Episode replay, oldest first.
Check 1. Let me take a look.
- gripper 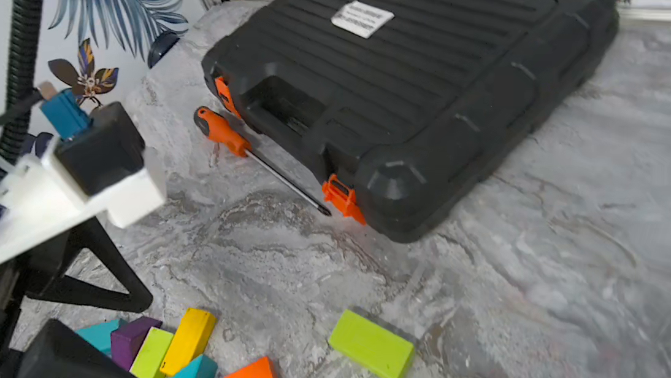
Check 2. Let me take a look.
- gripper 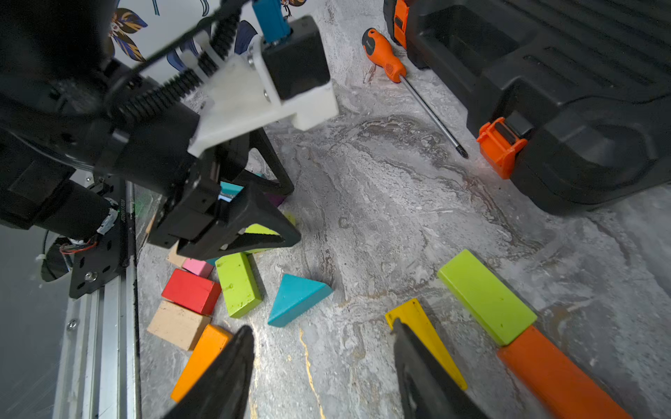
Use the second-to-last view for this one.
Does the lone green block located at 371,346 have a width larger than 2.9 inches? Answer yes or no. No.
